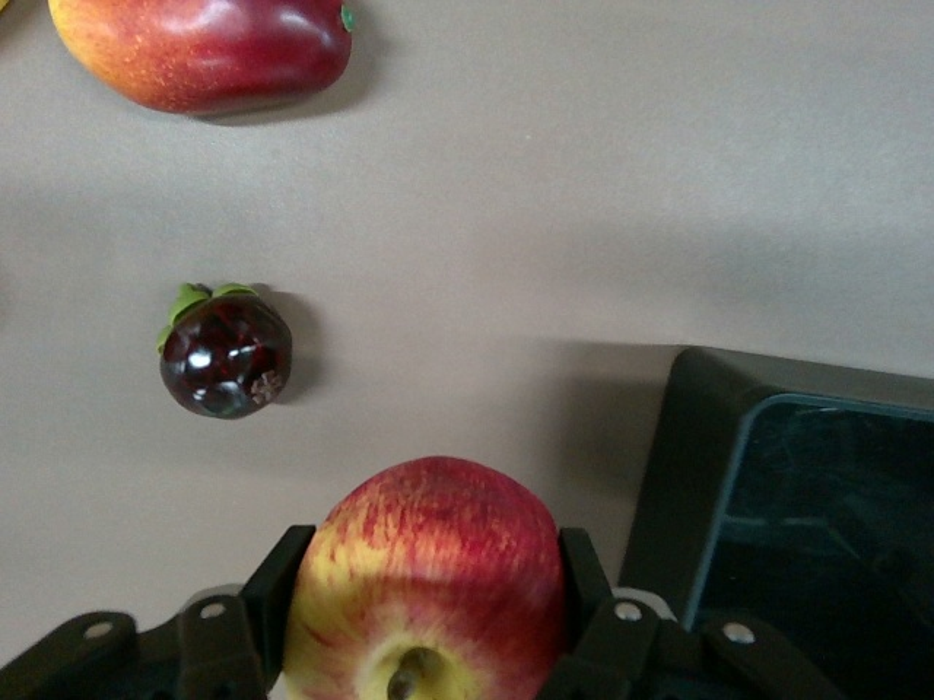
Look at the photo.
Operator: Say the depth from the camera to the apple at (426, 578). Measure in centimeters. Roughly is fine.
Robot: 12
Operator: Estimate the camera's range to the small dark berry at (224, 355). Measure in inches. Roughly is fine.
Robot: 10
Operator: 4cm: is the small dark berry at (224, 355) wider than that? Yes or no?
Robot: Yes
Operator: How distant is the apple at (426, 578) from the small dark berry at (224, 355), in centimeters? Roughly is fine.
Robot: 18
